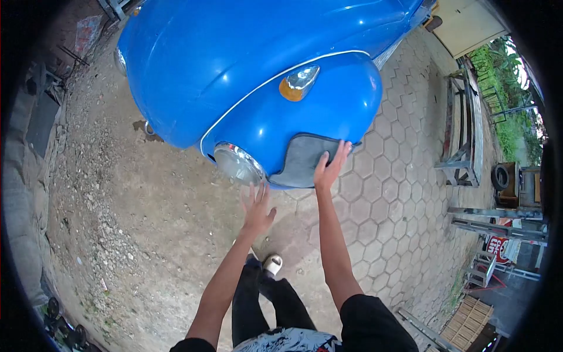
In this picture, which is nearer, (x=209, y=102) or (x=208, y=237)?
(x=209, y=102)

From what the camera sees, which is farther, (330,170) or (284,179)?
(284,179)

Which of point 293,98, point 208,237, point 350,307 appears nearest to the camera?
point 350,307

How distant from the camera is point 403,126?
132.5 cm

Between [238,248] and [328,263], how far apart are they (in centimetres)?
23.9

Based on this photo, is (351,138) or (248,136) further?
(248,136)

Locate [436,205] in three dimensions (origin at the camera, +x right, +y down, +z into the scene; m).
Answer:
(1.706, 0.241, 1.391)

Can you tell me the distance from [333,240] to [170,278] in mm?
1303

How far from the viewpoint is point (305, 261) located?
3.916 ft

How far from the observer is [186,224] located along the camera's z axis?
3.609 ft

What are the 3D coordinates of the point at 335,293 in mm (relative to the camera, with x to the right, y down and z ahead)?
(133, 265, 360)

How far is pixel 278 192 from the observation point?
3.996ft

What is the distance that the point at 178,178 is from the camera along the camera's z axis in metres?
1.094

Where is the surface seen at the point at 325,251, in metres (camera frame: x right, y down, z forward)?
(0.121, 0.181, 0.444)

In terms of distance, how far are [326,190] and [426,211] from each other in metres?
1.605

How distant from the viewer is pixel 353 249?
1256mm

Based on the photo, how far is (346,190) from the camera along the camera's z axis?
1.235 meters

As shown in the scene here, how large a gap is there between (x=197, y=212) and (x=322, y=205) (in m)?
0.930

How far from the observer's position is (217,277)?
37.6cm

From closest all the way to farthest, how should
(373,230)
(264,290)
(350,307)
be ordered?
1. (350,307)
2. (264,290)
3. (373,230)

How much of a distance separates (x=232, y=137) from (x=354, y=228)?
1.087 metres

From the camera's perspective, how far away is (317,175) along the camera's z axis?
1.754 feet

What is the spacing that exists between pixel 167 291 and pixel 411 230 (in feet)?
7.292
